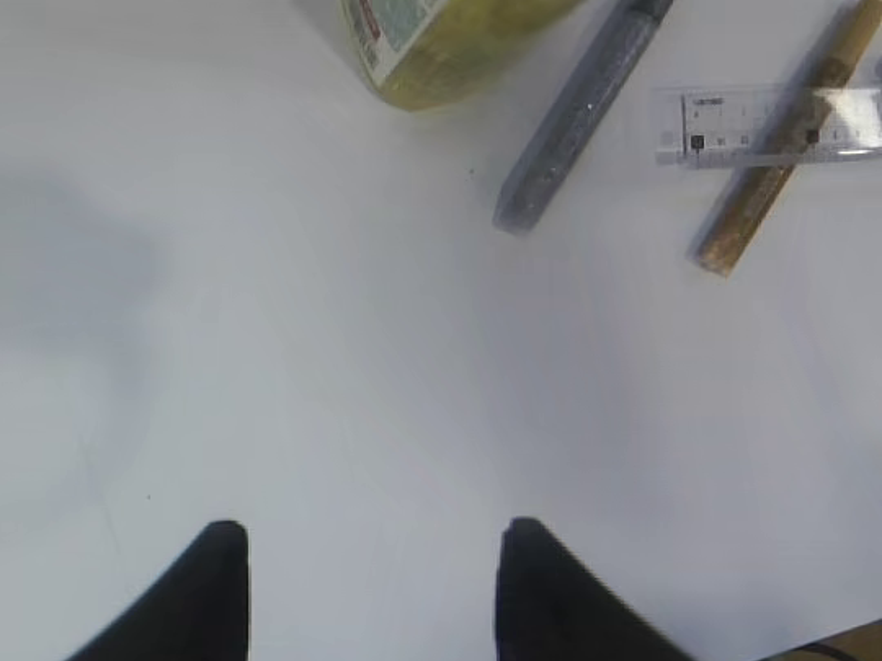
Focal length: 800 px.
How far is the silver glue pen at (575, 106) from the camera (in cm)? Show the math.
Physical size ≈ 1.8 cm
Edge pixels: (560, 97), (599, 121)
Size in pixels = √((599 - 560)² + (121 - 97)²) = 46 px
Depth = focal length · physical size / size in pixels = 800 · 1.8 / 46 = 31.3 cm
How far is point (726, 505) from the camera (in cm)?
34.0
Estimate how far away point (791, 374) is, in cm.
34.3
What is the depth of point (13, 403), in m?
0.289
